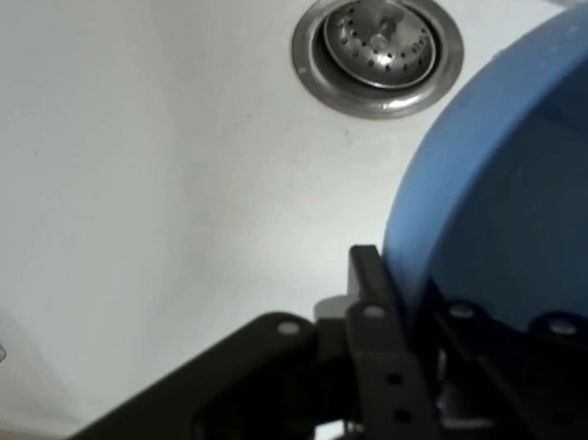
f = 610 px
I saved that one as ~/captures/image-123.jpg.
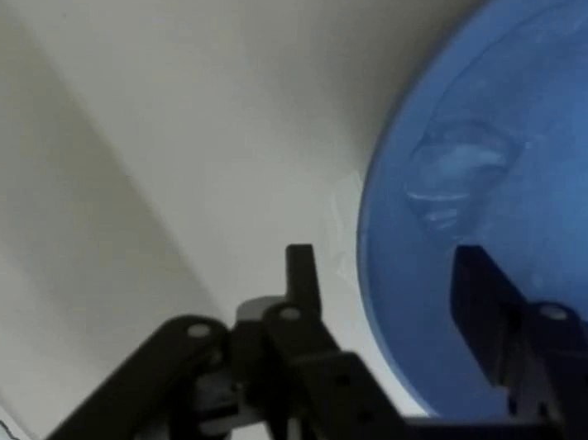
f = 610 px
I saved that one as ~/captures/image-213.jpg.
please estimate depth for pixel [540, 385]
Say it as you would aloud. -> Ten centimetres.
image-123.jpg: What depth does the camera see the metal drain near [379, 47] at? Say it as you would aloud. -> Forty-three centimetres.
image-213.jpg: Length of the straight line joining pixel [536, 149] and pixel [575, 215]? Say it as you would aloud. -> Three centimetres.
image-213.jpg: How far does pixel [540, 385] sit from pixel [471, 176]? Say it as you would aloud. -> Eleven centimetres.
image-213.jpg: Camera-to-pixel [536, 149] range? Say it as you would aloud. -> Twenty centimetres.
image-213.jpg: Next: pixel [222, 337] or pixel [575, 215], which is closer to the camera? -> Pixel [222, 337].
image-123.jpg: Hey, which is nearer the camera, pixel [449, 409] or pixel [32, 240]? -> Pixel [449, 409].
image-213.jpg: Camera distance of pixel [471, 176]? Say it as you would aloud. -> Twenty centimetres.
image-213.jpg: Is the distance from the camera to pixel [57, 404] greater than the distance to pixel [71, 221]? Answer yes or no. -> Yes.
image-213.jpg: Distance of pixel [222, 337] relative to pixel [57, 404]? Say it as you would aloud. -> Twenty centimetres.
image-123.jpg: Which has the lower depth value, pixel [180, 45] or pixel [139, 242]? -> Pixel [180, 45].
